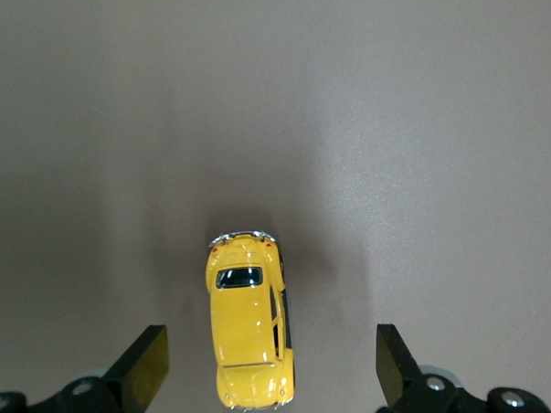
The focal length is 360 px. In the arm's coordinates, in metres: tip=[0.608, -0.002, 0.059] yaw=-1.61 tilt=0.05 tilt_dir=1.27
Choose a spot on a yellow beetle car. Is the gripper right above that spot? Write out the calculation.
Yellow beetle car: pixel (244, 278)
Going straight down, the gripper lands at: (274, 324)
Offset right in the picture ≈ -0.014 m
Offset up in the picture ≈ 0.023 m
Picture right, in the arm's axes = (cos(yaw), sin(yaw)) = (cos(-1.61), sin(-1.61)) = (-0.039, -0.999)
Picture up, in the arm's axes = (-sin(yaw), cos(yaw)) = (0.999, -0.039)
Move = offset right · picture right + offset up · picture up = -0.014 · (-0.039, -0.999) + 0.023 · (0.999, -0.039) = (0.024, 0.013) m
New position = tip + move = (0.608, -0.002) + (0.024, 0.013) = (0.632, 0.011) m
Length of the move = √(0.024² + 0.013²) = 0.027 m
Lined up (within 0.02 m)? 0.027 ≥ 0.02, so no
